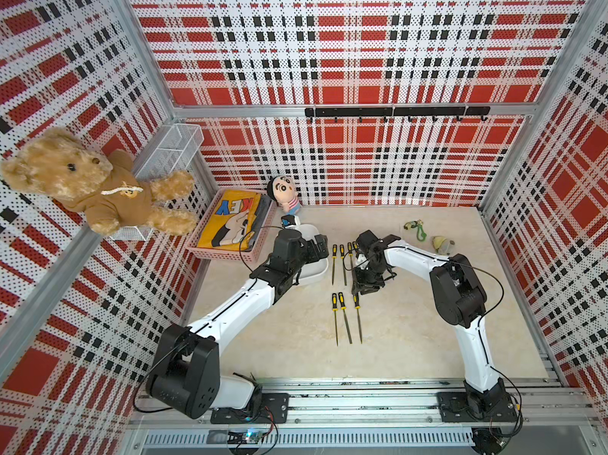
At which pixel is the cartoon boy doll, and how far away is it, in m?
(280, 188), 1.104 m
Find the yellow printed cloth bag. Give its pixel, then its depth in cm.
(232, 221), 109.1 cm
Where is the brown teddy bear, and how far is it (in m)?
(112, 196), 0.560 m
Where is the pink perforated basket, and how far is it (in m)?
(228, 224), 1.086 m
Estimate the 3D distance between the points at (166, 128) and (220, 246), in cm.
41.9
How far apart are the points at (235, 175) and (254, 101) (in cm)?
34.9
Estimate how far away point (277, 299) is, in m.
0.632
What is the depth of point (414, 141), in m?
1.044
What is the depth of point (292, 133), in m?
1.011
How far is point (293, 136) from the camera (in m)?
1.015
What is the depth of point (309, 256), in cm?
77.4
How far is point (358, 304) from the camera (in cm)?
93.4
